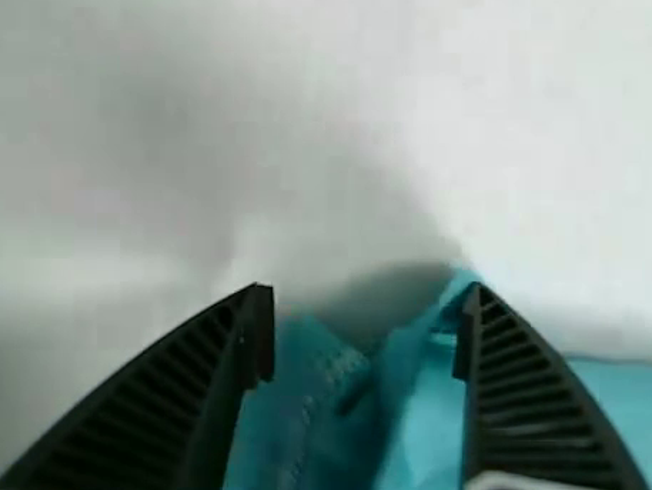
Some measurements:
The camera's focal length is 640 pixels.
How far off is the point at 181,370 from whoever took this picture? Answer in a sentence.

It's about 10.4 cm away.

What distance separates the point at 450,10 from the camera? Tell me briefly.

12.0 cm or so.

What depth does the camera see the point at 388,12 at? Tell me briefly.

Looks like 11.9 cm.

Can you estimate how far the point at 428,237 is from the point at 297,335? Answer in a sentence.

That's roughly 3.4 cm.

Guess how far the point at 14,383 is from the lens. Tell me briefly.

Maybe 14.0 cm.

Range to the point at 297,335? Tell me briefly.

Looks like 13.8 cm.

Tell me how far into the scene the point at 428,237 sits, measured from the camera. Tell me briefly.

13.3 cm or so.

